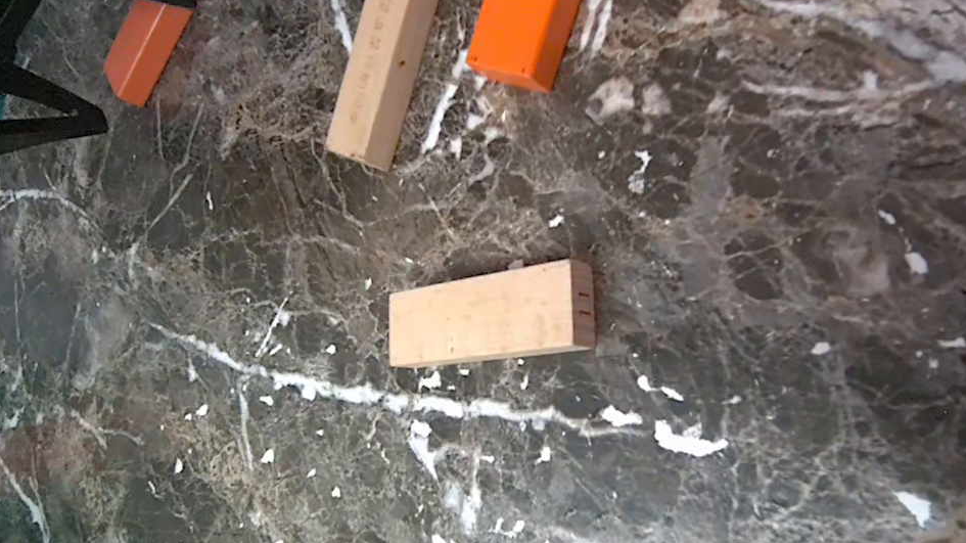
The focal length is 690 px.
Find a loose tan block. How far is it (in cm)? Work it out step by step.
Pixel: (489, 314)
Edges: (487, 274), (497, 359)
Apparent span = sqrt((497 - 487)^2 + (359 - 274)^2) = 86 px
Actual span: about 2.6 cm
Distance = focal length * actual span / apparent span = 690 * 2.6 / 86 = 20.9 cm
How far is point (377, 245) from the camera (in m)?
0.272
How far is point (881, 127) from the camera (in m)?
0.175
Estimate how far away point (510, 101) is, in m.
0.242
